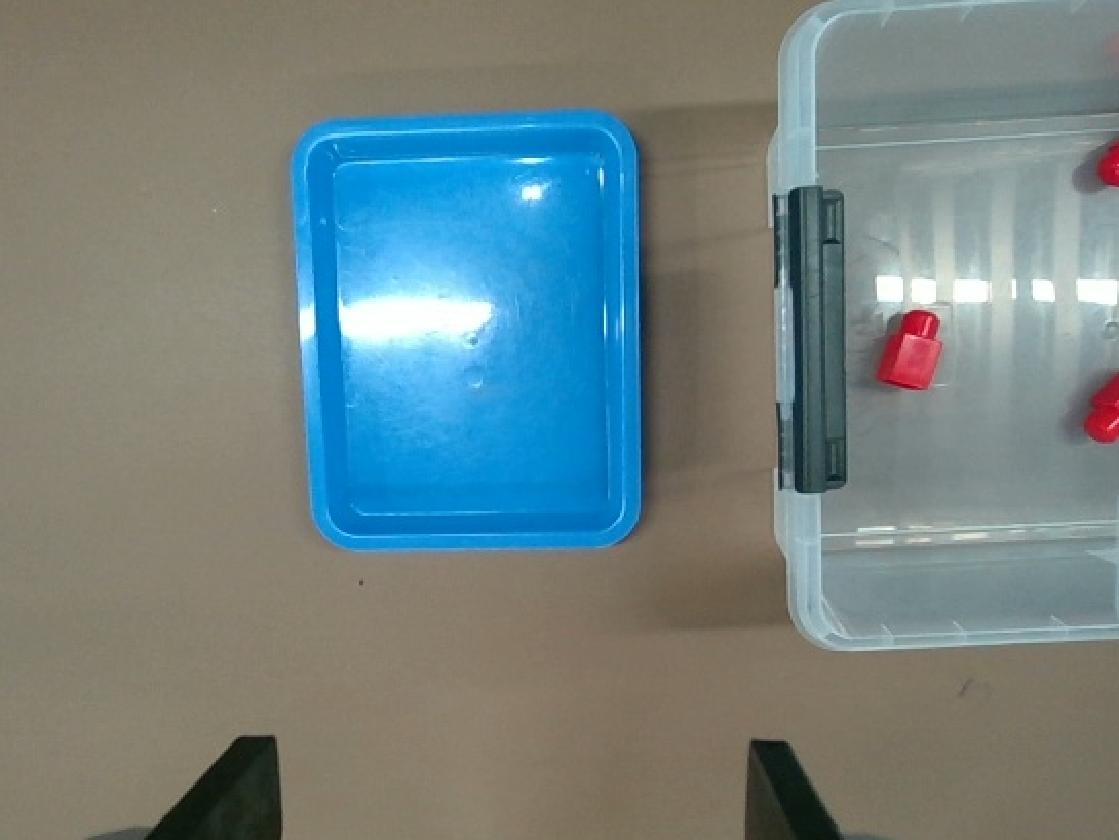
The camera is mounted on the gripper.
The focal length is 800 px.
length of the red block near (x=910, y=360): 6 centimeters.
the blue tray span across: 26 centimeters.
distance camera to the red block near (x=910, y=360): 60 centimeters.
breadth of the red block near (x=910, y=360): 4 centimeters.
